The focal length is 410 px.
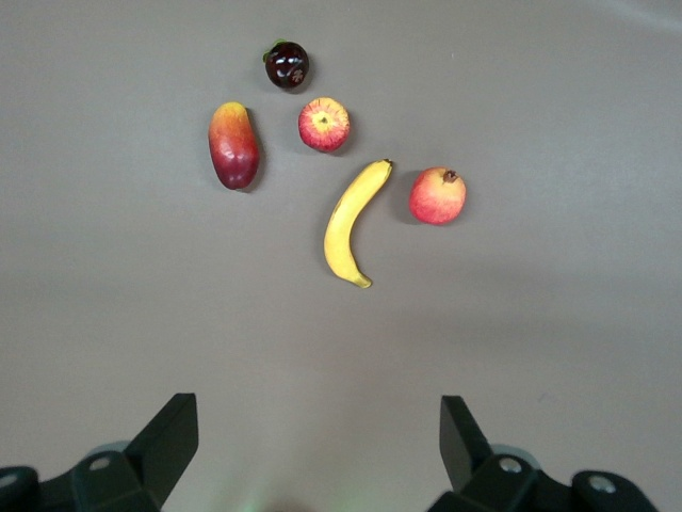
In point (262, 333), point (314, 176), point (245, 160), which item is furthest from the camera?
point (262, 333)

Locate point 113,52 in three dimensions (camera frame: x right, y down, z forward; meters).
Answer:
(-0.344, -0.309, 0.609)

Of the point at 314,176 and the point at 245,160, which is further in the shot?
the point at 314,176

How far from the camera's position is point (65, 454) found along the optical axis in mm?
713

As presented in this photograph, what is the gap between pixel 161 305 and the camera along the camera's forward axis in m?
0.666

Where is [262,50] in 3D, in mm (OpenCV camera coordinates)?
(-119, -306, 599)

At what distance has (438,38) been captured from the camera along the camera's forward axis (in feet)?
1.917

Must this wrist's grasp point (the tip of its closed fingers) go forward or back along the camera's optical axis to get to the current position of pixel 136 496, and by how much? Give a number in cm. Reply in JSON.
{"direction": "back", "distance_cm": 7.9}

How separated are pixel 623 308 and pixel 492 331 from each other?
0.660ft

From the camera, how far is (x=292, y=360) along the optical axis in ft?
2.193

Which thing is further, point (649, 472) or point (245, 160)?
point (649, 472)

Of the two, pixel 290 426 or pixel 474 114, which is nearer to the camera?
pixel 474 114

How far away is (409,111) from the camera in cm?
60.2

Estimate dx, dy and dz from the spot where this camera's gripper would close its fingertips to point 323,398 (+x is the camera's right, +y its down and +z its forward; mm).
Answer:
(-24, 163, 511)

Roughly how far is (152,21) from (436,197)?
1.593ft

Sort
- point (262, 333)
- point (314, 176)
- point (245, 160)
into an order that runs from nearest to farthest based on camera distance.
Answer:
point (245, 160)
point (314, 176)
point (262, 333)

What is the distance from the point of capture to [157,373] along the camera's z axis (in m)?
0.683

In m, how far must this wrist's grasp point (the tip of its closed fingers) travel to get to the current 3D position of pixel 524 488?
0.086

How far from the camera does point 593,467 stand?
671mm

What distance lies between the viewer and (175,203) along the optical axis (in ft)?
2.098

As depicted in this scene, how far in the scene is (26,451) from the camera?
0.714m

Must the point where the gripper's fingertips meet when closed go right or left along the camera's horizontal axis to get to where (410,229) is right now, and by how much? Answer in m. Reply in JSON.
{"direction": "right", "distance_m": 0.111}

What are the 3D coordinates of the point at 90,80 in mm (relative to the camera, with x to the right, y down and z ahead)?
(-383, -271, 616)

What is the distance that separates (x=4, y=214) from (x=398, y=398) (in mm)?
695

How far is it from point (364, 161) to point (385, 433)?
0.439 meters

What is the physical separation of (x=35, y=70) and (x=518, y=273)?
792mm

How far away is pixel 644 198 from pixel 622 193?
0.032 m
